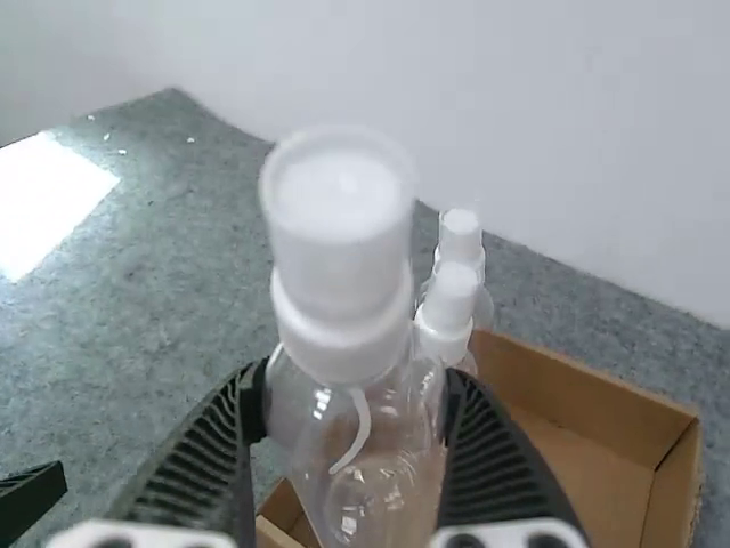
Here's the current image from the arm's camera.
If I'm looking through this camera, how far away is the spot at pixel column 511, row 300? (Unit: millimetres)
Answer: 411
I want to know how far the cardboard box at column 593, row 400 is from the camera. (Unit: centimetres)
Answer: 29.8
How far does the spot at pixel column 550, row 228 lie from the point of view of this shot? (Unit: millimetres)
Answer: 455
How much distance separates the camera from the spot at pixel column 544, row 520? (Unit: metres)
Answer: 0.078
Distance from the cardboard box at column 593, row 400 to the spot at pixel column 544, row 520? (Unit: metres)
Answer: 0.244
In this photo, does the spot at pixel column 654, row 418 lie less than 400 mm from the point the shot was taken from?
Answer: yes
